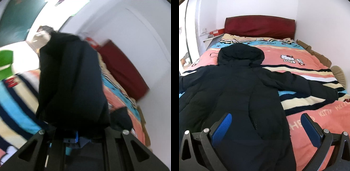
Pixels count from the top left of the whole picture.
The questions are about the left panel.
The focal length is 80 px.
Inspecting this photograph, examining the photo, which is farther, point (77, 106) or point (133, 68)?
point (133, 68)

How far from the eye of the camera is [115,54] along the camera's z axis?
1.412m

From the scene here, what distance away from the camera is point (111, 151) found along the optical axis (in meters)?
0.041

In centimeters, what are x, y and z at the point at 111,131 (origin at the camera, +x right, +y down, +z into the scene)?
(2.5, 4.4, 6.6)

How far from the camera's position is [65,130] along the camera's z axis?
0.221 ft

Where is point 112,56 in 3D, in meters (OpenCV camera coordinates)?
(0.516, -0.557, 1.435)

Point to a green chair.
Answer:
(2, 64)

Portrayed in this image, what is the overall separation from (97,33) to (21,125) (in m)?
1.821

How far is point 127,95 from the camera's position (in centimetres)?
143.0

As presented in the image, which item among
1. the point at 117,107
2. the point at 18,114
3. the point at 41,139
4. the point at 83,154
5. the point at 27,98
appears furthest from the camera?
the point at 117,107

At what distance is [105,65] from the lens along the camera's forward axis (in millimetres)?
1504

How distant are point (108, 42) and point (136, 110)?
143.1cm

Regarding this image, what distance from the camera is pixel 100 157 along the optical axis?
25.0 centimetres

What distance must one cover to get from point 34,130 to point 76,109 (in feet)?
0.873

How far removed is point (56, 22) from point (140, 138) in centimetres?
309.7

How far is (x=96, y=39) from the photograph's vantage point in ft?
4.930

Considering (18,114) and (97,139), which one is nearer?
(97,139)

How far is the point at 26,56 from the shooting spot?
3.525 ft
